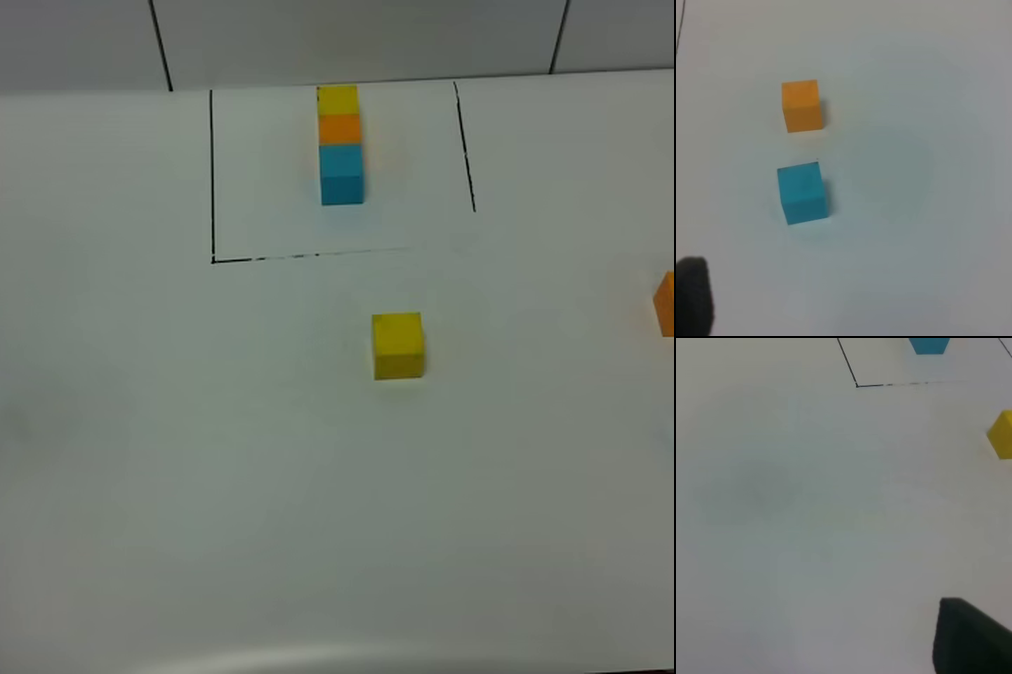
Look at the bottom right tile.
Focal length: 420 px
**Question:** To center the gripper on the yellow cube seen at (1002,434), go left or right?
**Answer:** Easy: right.

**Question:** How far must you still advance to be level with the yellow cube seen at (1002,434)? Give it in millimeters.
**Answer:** 358 millimeters along the approach axis.

